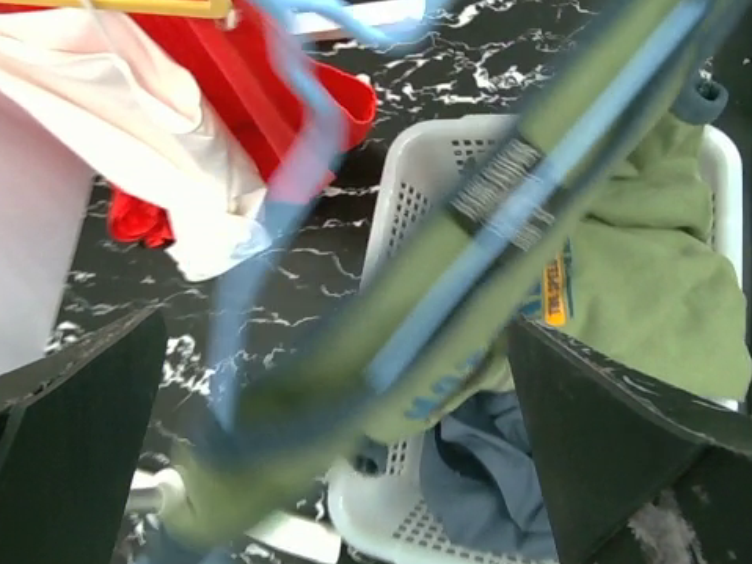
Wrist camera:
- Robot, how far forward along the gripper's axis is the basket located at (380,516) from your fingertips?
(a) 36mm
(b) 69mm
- b
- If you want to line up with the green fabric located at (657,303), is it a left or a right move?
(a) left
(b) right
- b
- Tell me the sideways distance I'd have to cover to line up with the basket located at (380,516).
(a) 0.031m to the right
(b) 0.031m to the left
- a
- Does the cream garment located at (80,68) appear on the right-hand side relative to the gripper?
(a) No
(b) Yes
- a
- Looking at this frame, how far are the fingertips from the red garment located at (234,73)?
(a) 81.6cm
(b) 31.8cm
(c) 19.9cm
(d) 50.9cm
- b
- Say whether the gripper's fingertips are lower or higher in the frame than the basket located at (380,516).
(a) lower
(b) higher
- b
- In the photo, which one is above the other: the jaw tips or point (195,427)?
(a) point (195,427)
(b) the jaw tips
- b
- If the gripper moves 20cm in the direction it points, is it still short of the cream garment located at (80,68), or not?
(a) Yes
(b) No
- a
